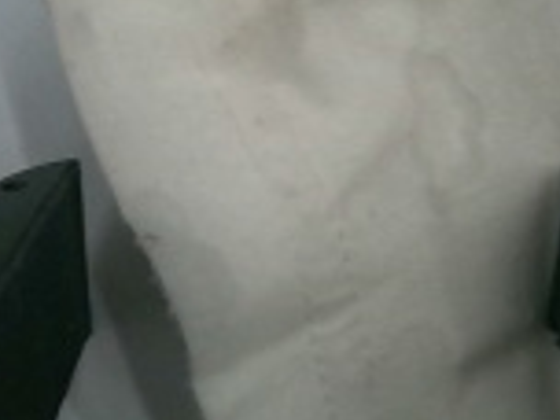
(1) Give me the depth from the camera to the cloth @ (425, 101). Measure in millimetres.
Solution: 107 mm
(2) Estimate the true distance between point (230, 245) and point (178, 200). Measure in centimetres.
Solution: 0.8 cm
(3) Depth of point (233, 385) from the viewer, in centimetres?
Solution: 9.3 cm
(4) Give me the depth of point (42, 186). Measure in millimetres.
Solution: 84 mm
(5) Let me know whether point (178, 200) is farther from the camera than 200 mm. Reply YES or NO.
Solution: NO
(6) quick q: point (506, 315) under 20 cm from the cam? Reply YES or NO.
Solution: YES
